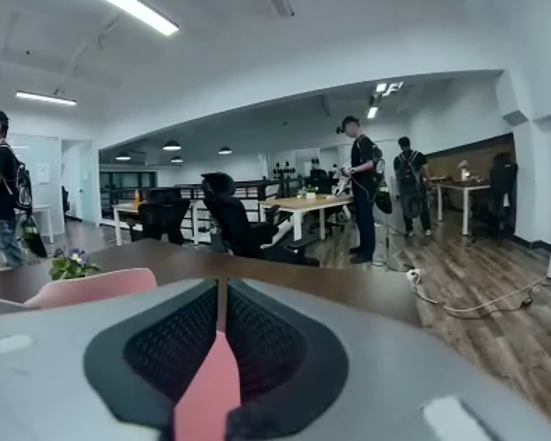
How far does the camera sit from the spot at pixel (419,184) in feet? Format: JSON
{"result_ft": 9.5}
How far does the camera sit from the spot at pixel (197,73) in feet? Format: JSON
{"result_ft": 8.8}
How far does the camera sit from the spot at pixel (366,34) in feet? Format: JSON
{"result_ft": 6.3}
How far does the camera sit from the spot at pixel (295,203) in feet? Format: JSON
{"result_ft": 8.3}
